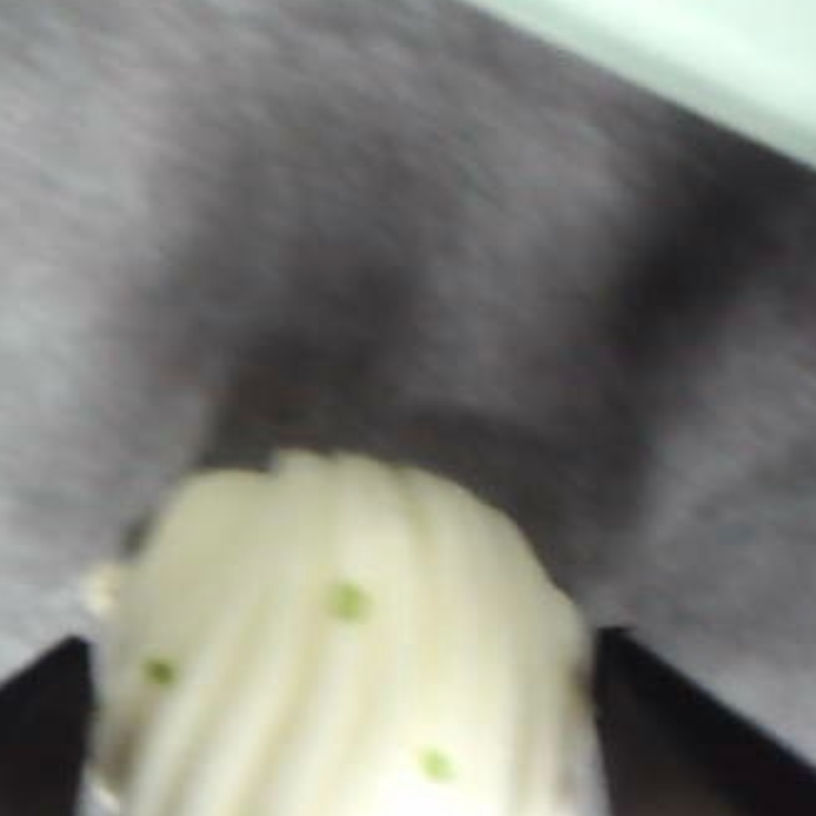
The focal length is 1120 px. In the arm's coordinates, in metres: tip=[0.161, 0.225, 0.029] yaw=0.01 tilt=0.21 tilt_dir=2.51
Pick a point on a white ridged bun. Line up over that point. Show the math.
White ridged bun: pixel (342, 750)
Where the gripper would land: (347, 671)
Error right in the picture ~ 0.003 m
Error up in the picture ~ 0.006 m, after correcting for the viewing angle (in raw pixels, the point is below the landing spot)
Picture right, in the arm's axes = (cos(yaw), sin(yaw)) = (cos(0.01), sin(0.01)) = (1.000, 0.010)
Picture up, in the arm's axes = (-sin(yaw), cos(yaw)) = (-0.010, 1.000)
Move = error right * picture right + error up * picture up = 0.003 * (1.000, 0.010) + 0.006 * (-0.010, 1.000) = (0.003, 0.006) m
New position = tip + move = (0.161, 0.225) + (0.003, 0.006) = (0.164, 0.231) m
Distance to move = sqrt(0.003**2 + 0.006**2) = 0.007 m
Already lined up (within 0.02 m)? 0.007 < 0.02, so yes
